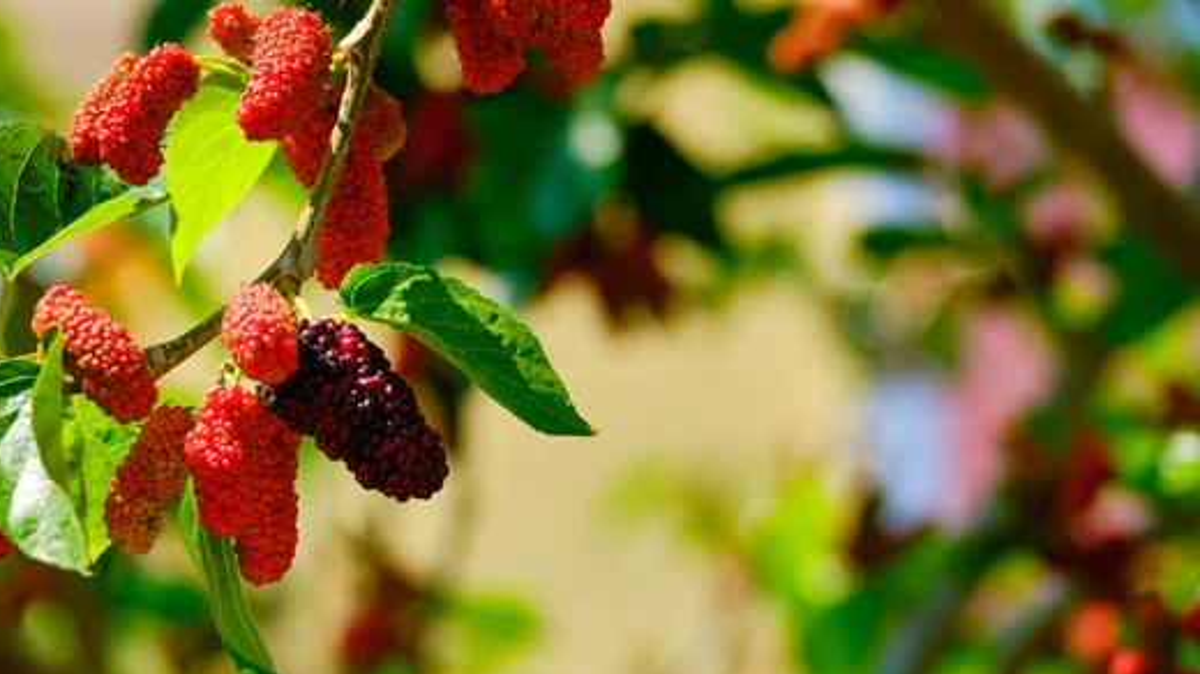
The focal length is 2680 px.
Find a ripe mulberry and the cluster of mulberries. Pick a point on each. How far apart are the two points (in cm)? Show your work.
Ripe mulberry: at (361, 412), depth ≈ 32.6 cm
Cluster of mulberries: at (245, 481), depth ≈ 32.2 cm
Gap across the image ≈ 1.6 cm
Depth gap = 32.6 - 32.2 = 0.4 cm
Straight-line distance = √(gap across the image² + depth gap²) = √(1.6² + 0.4²) = 1.6 cm
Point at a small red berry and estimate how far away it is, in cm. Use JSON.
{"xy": [148, 481], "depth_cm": 33.0}
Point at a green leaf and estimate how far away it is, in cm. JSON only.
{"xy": [467, 340], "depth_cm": 32.8}
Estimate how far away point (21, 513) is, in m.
0.308
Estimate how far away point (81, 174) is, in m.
0.350
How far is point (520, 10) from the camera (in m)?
0.339
